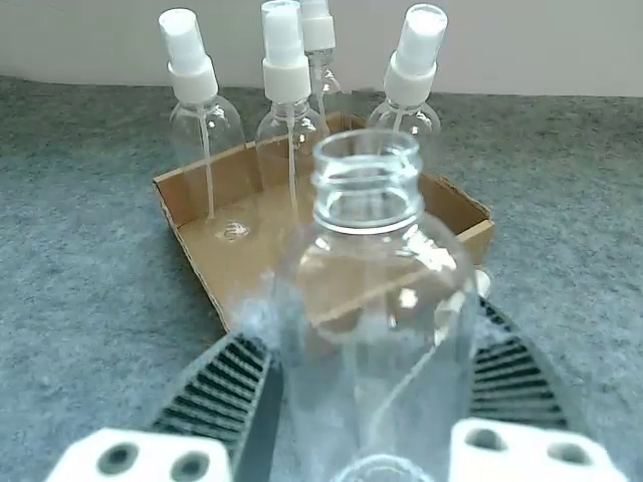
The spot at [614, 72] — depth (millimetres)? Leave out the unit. 398
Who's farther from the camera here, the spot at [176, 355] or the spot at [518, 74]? spot at [518, 74]
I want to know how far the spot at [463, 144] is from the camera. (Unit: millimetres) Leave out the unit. 376
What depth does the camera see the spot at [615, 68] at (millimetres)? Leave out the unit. 395
